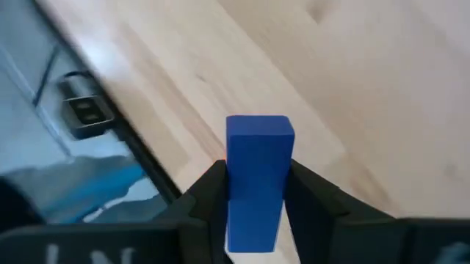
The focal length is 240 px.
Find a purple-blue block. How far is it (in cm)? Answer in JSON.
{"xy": [260, 134], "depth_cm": 8.3}
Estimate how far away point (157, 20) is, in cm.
25.6
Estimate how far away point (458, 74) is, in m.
0.151
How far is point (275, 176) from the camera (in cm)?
9.1
